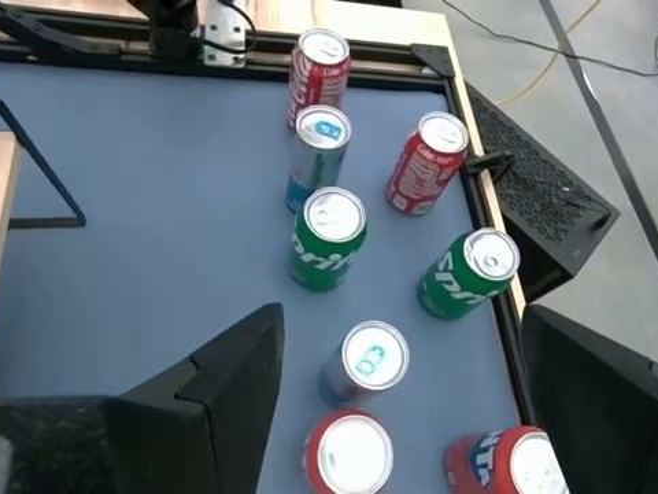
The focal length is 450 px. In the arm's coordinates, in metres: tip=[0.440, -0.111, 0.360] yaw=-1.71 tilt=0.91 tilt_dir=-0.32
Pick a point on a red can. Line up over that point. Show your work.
Red can: at (354, 453)
Where the gripper would land: (289, 458)
Error right in the picture ~ 0.034 m
Error up in the picture ~ -0.006 m
Picture right, in the arm's axes = (cos(yaw), sin(yaw)) = (cos(-1.71), sin(-1.71)) = (-0.139, -0.990)
Picture up, in the arm's axes = (-sin(yaw), cos(yaw)) = (0.990, -0.139)
Move = error right * picture right + error up * picture up = 0.034 * (-0.139, -0.990) + (-0.006) * (0.990, -0.139) = (-0.011, -0.033) m
Target = tip + move = (0.440, -0.111) + (-0.011, -0.033) = (0.429, -0.144) m
Length of the move = sqrt((-0.011)**2 + (-0.033)**2) = 0.035 m
Lined up before the move (within 0.02 m)? 0.035 >= 0.02, so no
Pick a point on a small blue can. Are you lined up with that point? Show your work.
Small blue can: at (370, 360)
Where the gripper would land: (289, 458)
Error right in the picture ~ 0.043 m
Error up in the picture ~ 0.055 m
Picture right, in the arm's axes = (cos(yaw), sin(yaw)) = (cos(-1.71), sin(-1.71)) = (-0.139, -0.990)
Picture up, in the arm's axes = (-sin(yaw), cos(yaw)) = (0.990, -0.139)
Move = error right * picture right + error up * picture up = 0.043 * (-0.139, -0.990) + 0.055 * (0.990, -0.139) = (0.048, -0.050) m
Target = tip + move = (0.440, -0.111) + (0.048, -0.050) = (0.488, -0.161) m
Length of the move = sqrt(0.048**2 + (-0.050)**2) = 0.069 m
Lined up (within 0.02 m)? 0.069 >= 0.02, so no
